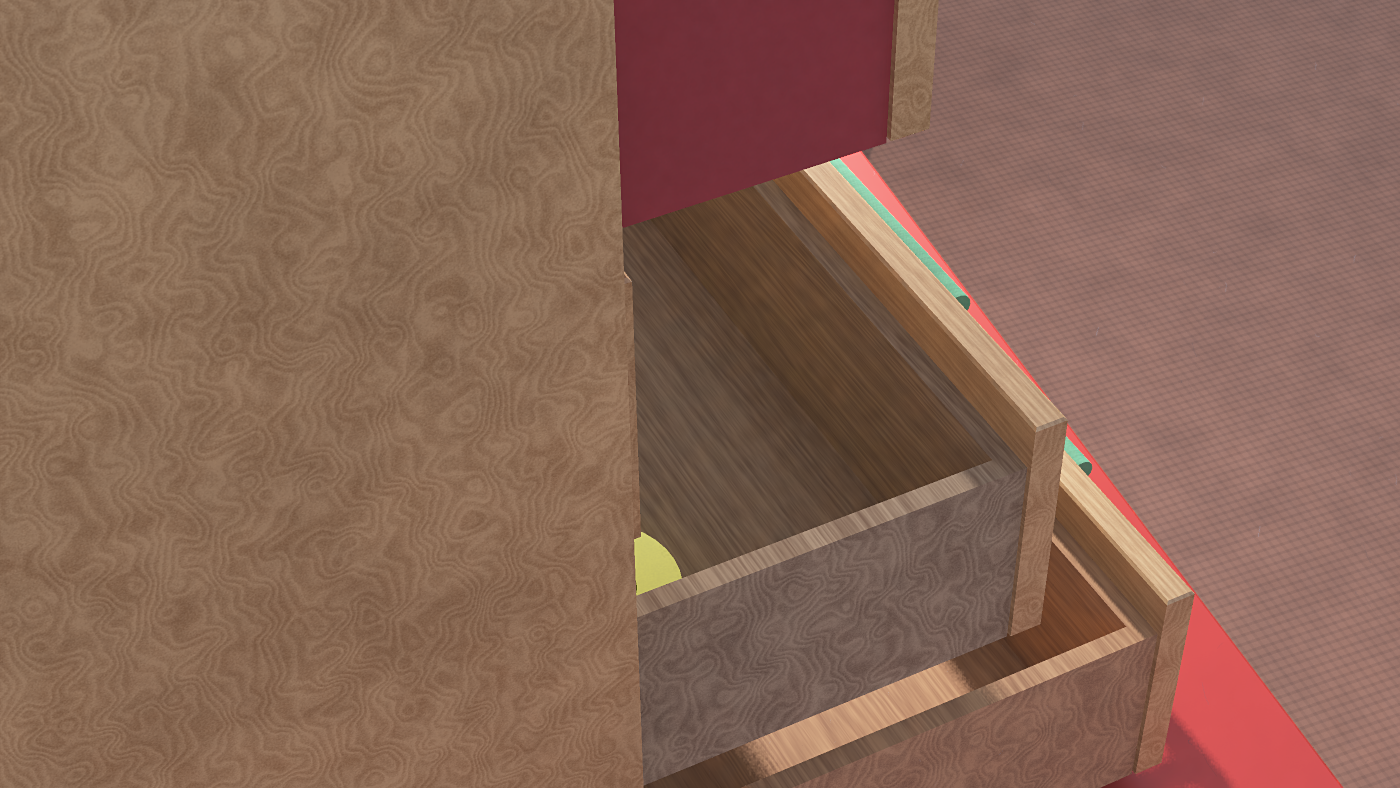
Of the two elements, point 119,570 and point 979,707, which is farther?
point 979,707

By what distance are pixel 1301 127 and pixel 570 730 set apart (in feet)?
6.852

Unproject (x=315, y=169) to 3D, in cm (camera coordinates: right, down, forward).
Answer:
(-8.4, -4.9, 51.2)

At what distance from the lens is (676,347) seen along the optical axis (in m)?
0.902

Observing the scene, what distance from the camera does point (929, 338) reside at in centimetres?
77.7

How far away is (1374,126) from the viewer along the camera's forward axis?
102.54 inches

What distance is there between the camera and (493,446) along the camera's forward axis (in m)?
0.591

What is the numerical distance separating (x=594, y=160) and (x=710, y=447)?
32.3 centimetres

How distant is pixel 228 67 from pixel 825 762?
39.4 cm

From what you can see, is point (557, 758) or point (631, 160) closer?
point (631, 160)

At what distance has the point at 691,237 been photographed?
924 millimetres

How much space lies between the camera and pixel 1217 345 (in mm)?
2336

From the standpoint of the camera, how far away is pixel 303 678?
0.611m

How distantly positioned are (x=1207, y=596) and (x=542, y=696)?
1.513 meters

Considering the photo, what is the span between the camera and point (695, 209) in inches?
35.84

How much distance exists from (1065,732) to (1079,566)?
0.061 m

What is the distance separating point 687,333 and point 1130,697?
0.710ft

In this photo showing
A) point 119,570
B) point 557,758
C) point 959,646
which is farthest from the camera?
point 959,646

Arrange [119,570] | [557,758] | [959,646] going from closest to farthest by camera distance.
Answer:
[119,570], [557,758], [959,646]

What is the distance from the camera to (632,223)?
0.598 m

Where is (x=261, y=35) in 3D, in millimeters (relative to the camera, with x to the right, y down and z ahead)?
(-91, -74, 485)

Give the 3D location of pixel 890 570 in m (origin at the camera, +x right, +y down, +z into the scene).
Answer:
(0.060, 0.056, 0.742)
